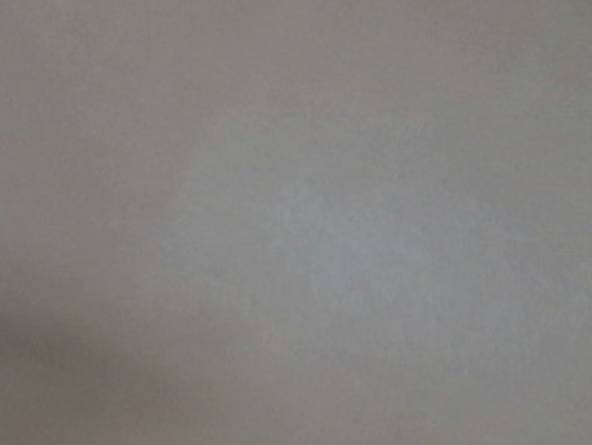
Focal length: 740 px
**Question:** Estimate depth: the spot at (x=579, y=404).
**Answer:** Roughly 23.5 inches.

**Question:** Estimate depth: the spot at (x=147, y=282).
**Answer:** Roughly 22.3 inches.

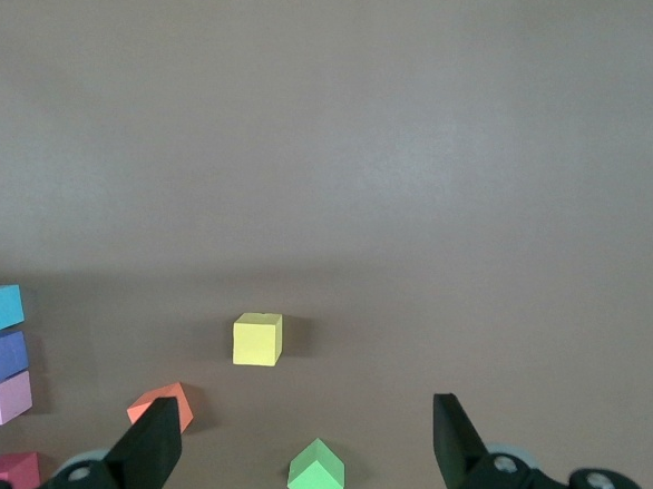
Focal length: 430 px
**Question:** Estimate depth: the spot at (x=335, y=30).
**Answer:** Roughly 24.2 inches.

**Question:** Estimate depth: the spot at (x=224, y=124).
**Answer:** Roughly 25.1 inches.

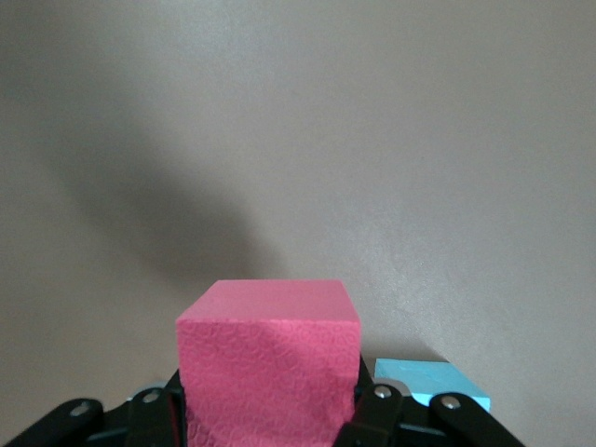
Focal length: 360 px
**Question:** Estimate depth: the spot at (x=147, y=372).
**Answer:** Roughly 11.0 inches.

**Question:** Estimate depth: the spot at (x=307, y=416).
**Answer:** Roughly 4.5 inches.

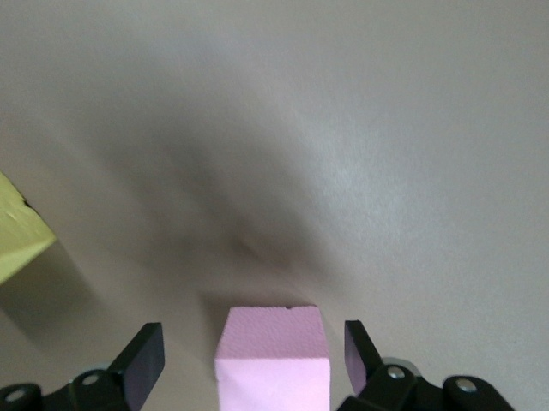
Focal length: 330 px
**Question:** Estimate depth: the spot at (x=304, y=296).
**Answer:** Roughly 8.7 inches.

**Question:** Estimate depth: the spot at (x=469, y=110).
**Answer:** Roughly 7.9 inches.

